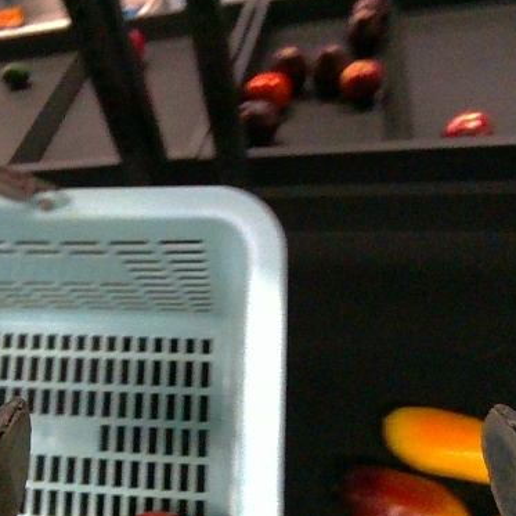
1. gap between jaw tips and the basket at <122, 309>? (in centimetres) Roughly is fine. Write numbers in words.
thirty-eight centimetres
